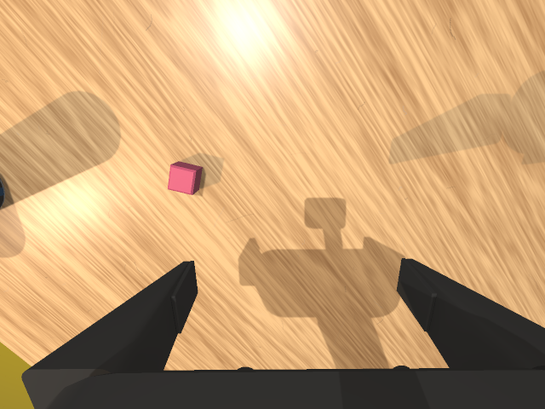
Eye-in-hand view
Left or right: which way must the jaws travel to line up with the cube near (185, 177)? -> left
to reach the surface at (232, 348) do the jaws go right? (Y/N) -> N
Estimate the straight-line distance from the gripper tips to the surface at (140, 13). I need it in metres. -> ~0.222 metres
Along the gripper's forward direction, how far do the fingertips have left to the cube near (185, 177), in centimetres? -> ~10.3 centimetres
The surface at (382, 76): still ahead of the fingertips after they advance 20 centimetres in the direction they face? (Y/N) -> N
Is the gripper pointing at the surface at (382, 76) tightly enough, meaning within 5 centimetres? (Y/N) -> N
